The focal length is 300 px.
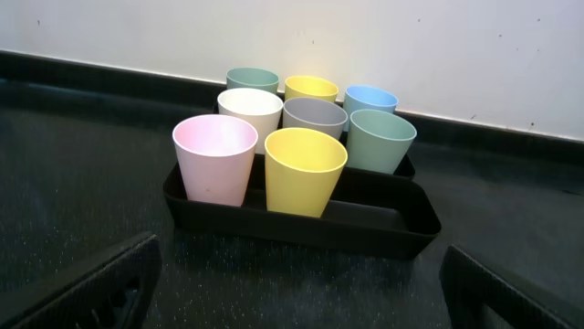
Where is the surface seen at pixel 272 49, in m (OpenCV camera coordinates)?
(-0.020, -0.174, 0.446)

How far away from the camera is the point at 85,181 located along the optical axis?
32.3cm

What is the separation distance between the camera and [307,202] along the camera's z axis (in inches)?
10.53

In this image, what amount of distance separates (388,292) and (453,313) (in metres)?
0.184

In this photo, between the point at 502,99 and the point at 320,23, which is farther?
the point at 502,99

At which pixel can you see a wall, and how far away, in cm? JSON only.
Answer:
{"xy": [365, 37], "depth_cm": 43.0}

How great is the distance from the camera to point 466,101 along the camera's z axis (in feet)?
1.537

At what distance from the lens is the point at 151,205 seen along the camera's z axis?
30.7cm

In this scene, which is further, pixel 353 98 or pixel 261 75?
pixel 261 75

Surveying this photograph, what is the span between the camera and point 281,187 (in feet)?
0.863

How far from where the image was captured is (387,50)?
1.434ft

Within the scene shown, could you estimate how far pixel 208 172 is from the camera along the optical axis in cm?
25.1

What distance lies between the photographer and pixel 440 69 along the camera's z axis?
446 mm

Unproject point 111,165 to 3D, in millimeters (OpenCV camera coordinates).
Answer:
(-207, 1, 351)

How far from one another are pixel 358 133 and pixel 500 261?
0.197m

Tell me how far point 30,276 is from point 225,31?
0.370 m

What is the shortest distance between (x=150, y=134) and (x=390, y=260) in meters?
0.348
